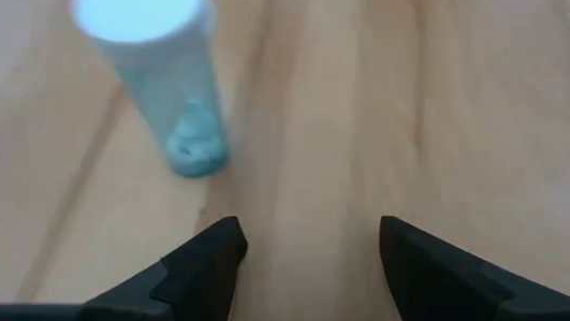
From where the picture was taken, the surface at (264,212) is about 10.8 cm away.
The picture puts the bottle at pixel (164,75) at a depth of 7.1 cm.
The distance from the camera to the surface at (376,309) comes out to 9.7 cm.
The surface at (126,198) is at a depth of 10.9 cm.
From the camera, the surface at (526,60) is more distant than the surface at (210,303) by 5.4 cm.
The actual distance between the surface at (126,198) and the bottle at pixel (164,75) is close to 5.4 cm.
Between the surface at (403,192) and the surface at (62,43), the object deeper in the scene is the surface at (62,43).
